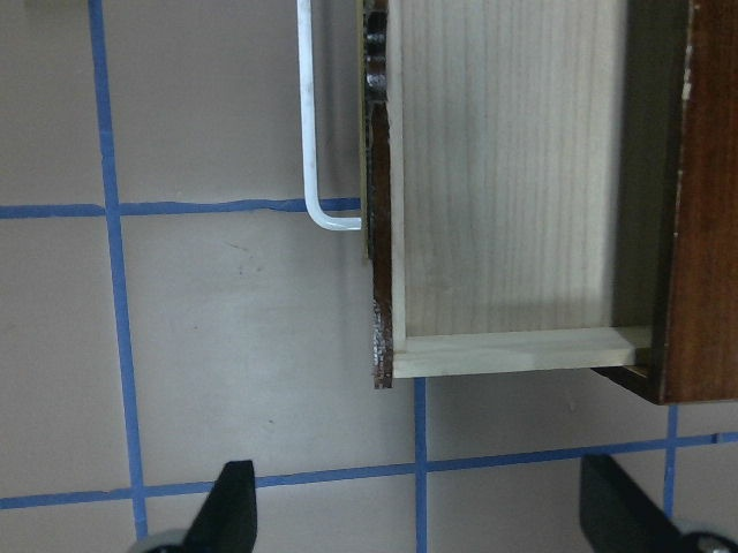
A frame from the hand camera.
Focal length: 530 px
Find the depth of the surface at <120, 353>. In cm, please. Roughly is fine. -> 44 centimetres
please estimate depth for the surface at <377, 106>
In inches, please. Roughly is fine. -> 10 inches
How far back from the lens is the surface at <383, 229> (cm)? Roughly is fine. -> 27 centimetres
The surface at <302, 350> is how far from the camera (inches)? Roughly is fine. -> 18 inches
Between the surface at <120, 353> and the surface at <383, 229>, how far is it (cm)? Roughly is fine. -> 29 centimetres
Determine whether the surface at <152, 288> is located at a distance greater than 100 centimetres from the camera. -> No
